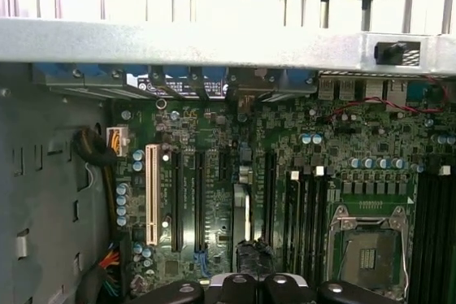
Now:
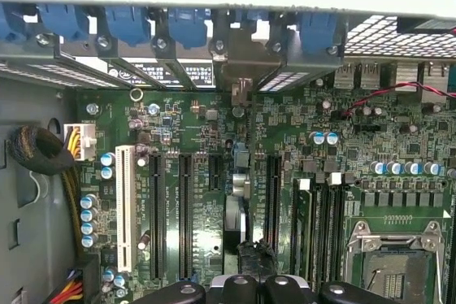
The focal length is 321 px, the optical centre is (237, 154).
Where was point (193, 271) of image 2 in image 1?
[206, 246]
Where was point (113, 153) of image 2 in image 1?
[143, 150]
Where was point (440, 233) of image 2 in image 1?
[404, 216]
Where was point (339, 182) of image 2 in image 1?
[322, 174]
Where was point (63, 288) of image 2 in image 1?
[106, 256]
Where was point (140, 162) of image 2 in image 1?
[164, 158]
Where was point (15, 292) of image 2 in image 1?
[74, 255]
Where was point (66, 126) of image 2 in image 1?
[108, 129]
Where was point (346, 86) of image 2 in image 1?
[328, 98]
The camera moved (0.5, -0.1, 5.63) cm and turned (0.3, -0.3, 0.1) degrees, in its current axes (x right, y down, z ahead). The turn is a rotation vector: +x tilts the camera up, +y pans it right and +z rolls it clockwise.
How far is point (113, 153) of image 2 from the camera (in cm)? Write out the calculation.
In image 1: (143, 150)
Lens distortion: small
Without the rotation = (143, 150) rotated by (-0.3, 0.3, -0.1) degrees = (145, 152)
Shift in x = 145 − 113 = 32 px
Pixels from centre = 145 − 237 = -92 px
Depth = (focal length × move right − pixels from centre × move ahead) / shift = (321 × 0.5 − (-92) × 5.63) / 32 = (160.5 − (-517.96)) / 32 = 678.46 / 32 = 21.2 cm
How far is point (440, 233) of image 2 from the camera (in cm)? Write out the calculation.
In image 1: (404, 216)
Lens distortion: small
Without the rotation = (404, 216) rotated by (-0.3, 0.3, -0.1) degrees = (406, 218)
Shift in x = 406 − 440 = -34 px
Pixels from centre = 406 − 237 = 169 px
Depth = (focal length × move right − pixels from centre × move ahead) / shift = (321 × 0.5 − 169 × 5.63) / (-34) = (160.5 − 951.47) / (-34) = -790.97 / (-34) = 23.3 cm
